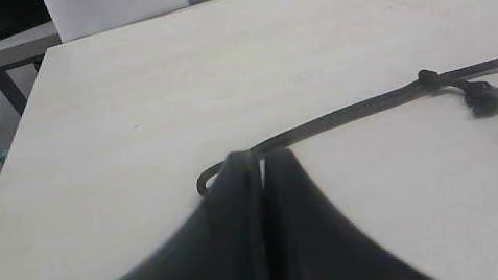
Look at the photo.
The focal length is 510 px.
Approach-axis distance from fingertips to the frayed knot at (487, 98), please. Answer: Around 26.0cm forward.
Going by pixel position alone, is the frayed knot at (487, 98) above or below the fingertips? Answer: The frayed knot at (487, 98) appears above the fingertips in the image.
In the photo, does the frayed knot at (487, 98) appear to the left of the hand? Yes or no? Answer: No
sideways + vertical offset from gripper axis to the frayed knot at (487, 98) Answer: Move the gripper 17.2cm right and 8.3cm down.
